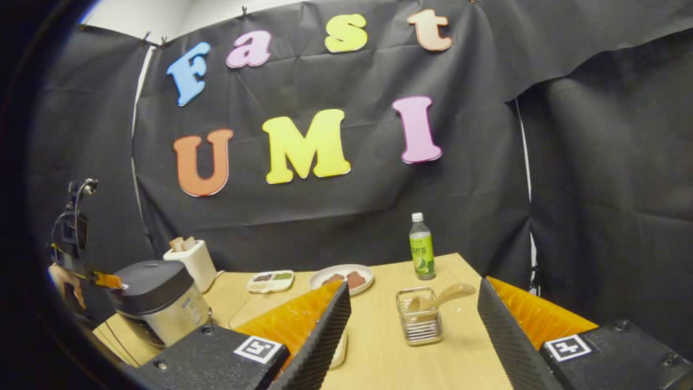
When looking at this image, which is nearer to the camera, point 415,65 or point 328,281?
point 328,281

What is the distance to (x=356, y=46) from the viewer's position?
97.7 cm

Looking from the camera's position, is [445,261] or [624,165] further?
[445,261]

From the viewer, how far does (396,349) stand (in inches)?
15.64

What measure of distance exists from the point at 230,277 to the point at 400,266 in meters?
0.655

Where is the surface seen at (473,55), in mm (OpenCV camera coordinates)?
(536, -723, 907)

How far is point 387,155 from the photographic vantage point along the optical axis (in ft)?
3.264

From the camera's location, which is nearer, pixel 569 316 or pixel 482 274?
pixel 569 316

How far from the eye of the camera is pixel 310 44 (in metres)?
0.978

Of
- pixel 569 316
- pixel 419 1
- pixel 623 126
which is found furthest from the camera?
pixel 419 1

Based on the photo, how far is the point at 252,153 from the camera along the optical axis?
1039 mm

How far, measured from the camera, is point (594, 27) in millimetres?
279

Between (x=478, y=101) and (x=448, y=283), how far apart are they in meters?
0.831

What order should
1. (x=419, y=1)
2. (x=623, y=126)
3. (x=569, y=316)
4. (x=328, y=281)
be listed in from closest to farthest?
1. (x=569, y=316)
2. (x=623, y=126)
3. (x=328, y=281)
4. (x=419, y=1)

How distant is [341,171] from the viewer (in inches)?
40.48

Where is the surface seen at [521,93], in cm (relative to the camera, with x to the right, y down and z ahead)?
(65.7, -45.2, 75.9)

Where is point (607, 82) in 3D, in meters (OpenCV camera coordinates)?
(0.620, -0.318, 0.326)

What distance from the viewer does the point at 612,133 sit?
35.8 centimetres

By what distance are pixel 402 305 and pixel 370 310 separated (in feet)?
0.541

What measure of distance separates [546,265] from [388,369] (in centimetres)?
85.0

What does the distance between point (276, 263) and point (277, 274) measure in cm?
20.5

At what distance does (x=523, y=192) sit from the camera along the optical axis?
2.908ft

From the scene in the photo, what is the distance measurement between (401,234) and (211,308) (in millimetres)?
777
